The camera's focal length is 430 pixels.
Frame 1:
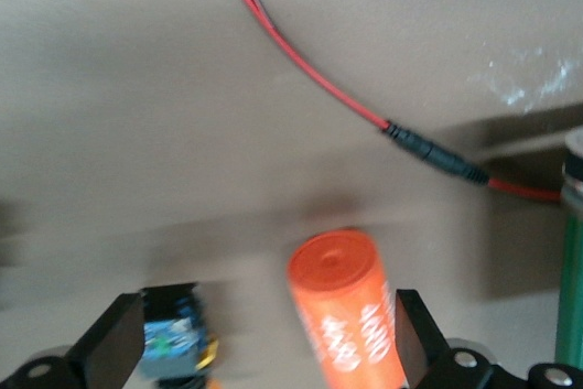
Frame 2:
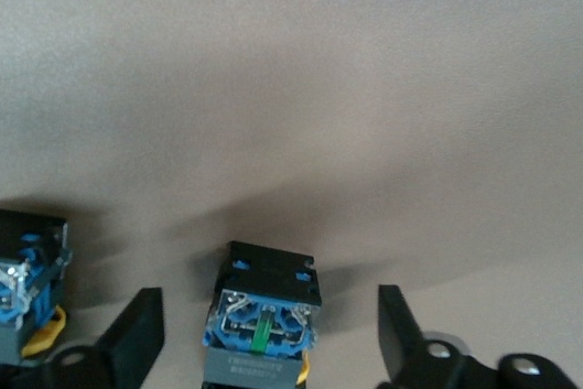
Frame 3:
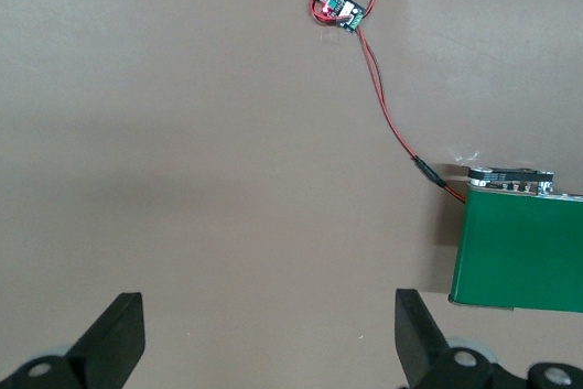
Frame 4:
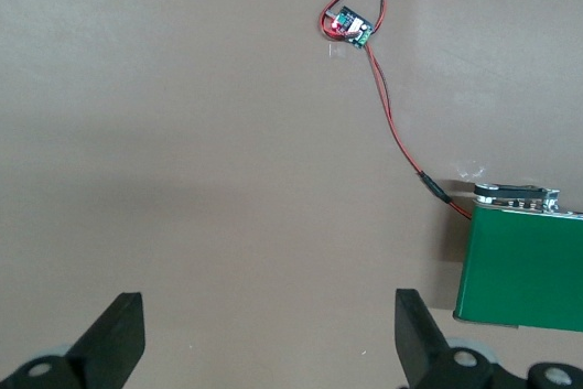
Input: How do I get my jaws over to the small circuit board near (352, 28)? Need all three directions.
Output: right 0.078 m, up 0.171 m, forward 0.404 m
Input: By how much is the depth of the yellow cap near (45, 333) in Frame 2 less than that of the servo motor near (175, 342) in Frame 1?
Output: 0.074 m
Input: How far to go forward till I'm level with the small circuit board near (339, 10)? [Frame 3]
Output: 0.399 m
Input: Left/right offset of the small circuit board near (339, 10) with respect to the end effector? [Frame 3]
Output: right 0.062 m
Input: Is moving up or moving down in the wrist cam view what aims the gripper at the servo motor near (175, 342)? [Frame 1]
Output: down
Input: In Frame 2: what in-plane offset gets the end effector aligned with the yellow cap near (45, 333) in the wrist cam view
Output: left 0.077 m, down 0.003 m
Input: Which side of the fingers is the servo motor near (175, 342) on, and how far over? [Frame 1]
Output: left 0.054 m
